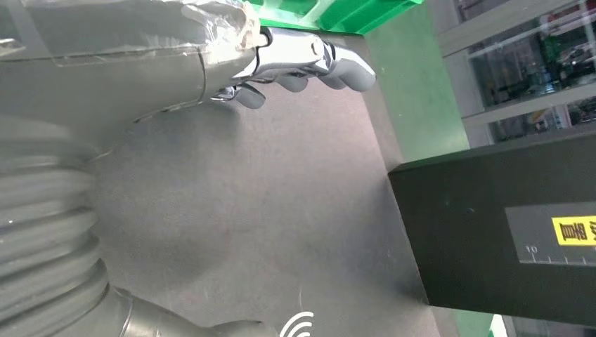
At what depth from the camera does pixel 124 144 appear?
0.452ft
